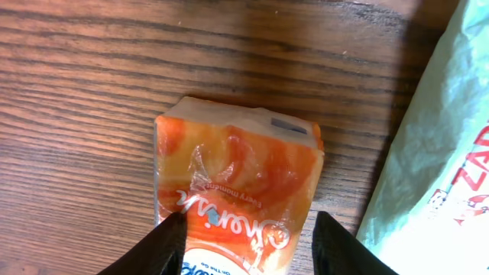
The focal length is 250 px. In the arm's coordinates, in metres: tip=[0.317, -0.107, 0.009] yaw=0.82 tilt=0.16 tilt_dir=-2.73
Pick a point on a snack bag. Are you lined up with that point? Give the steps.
Snack bag: pixel (238, 161)
Going straight down, the gripper lands at: (242, 225)
Offset right in the image: about -0.001 m
Offset up in the image: about 0.030 m
Image right, in the arm's axes = (cos(yaw), sin(yaw)) = (cos(0.82), sin(0.82)) = (0.682, 0.731)
Image up, in the arm's axes = (-sin(yaw), cos(yaw)) = (-0.731, 0.682)
Move = offset right * image right + offset up * image up = -0.001 * (0.682, 0.731) + 0.030 * (-0.731, 0.682) = (-0.023, 0.020) m
Goal = tip + move = (0.317, -0.107) + (-0.023, 0.020) = (0.294, -0.087) m
Distance to move = sqrt((-0.023)^2 + 0.020^2) = 0.030 m
Lined up (within 0.02 m)? 0.030 >= 0.02, so no
